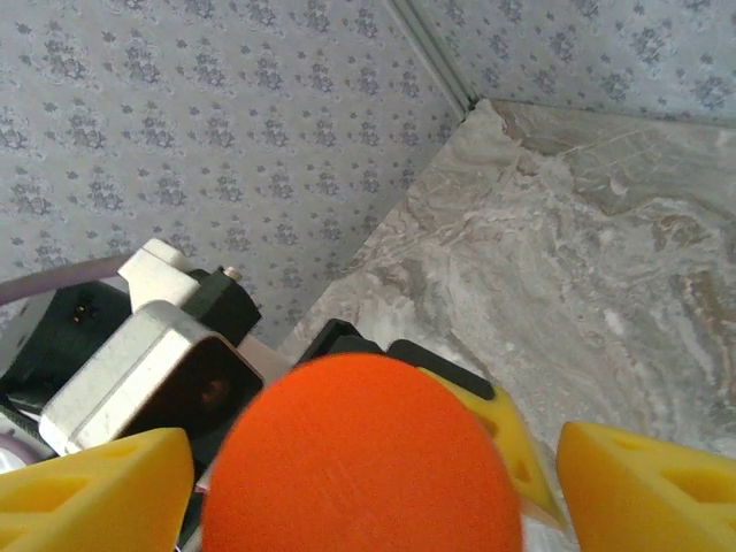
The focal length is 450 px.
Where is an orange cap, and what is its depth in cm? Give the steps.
Pixel: (357, 454)
Endpoints: (220, 453), (498, 453)
Span in the image = 498 - 220 = 278 px
Actual span ≈ 4.5 cm
Depth = focal length · actual span / span in the image = 450 · 4.5 / 278 = 7.3 cm
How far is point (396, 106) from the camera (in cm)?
80.7
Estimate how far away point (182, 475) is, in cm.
9.1
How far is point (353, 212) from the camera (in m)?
0.849
